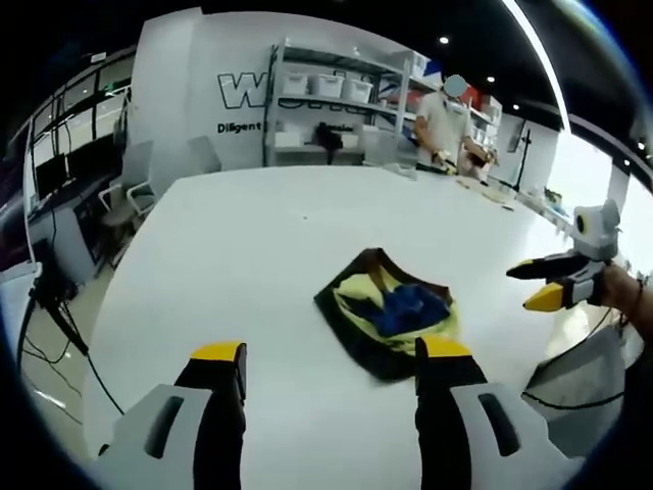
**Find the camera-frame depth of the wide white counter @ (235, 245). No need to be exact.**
Close to 0.42 m.

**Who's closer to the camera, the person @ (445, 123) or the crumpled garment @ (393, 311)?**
The crumpled garment, I think.

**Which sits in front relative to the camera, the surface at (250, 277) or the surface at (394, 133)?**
The surface at (250, 277) is closest.

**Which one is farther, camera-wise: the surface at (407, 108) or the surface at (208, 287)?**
the surface at (407, 108)

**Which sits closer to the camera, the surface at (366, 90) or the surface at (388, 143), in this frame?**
The surface at (366, 90), I think.

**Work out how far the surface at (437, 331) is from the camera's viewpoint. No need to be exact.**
Roughly 0.25 m.

